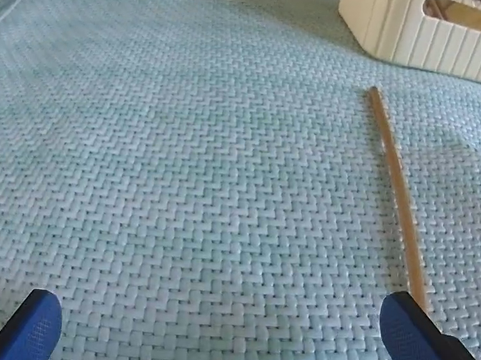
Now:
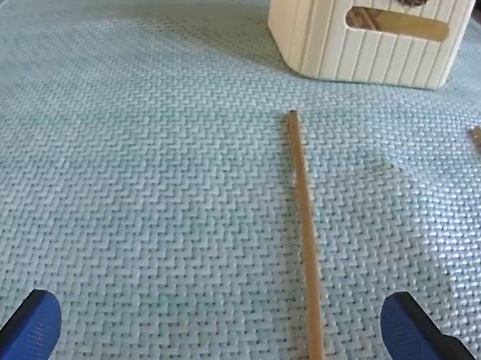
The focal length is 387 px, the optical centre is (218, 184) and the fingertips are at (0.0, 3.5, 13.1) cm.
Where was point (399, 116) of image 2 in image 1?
[468, 105]
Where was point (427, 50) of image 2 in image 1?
out of view
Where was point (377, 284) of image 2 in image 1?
[464, 251]
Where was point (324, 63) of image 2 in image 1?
[398, 48]
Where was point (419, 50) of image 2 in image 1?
out of view
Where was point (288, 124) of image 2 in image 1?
[370, 99]
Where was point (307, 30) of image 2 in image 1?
[386, 14]
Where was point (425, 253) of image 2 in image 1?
out of view
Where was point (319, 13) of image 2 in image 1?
out of view
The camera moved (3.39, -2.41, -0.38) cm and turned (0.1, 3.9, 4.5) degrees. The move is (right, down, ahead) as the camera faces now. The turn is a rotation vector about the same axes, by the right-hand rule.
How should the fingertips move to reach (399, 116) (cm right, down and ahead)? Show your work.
In image 1: (468, 105)
Lens distortion: too large to triangulate
Depth by eye ≈ 26.3 cm
Right of the camera ≈ 13.5 cm
Down from the camera ≈ -5.0 cm
Offset = (right, down, depth) - fingertips = (13.5, -5.0, 26.3) - (0.0, 3.5, 13.1) = (13.5, -8.5, 13.2) cm
If I closed now, would that point be between the fingertips? no
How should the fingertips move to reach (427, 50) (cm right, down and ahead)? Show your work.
In image 1: out of view, so can't triangulate
Depth by eye ≈ 27.2 cm
Right of the camera ≈ 17.3 cm
Down from the camera ≈ -11.1 cm
Offset = (right, down, depth) - fingertips = (17.3, -11.1, 27.2) - (0.0, 3.5, 13.1) = (17.3, -14.6, 14.1) cm
If I closed now, would that point be between the fingertips? no
